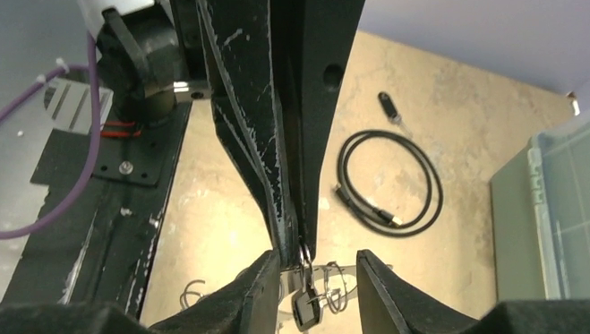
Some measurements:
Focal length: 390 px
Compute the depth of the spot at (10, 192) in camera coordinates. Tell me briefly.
39.5 cm or so.
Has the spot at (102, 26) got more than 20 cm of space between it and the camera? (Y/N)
Y.
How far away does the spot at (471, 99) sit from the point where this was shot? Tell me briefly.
66.7 cm or so.
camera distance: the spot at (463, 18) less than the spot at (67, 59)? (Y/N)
N.
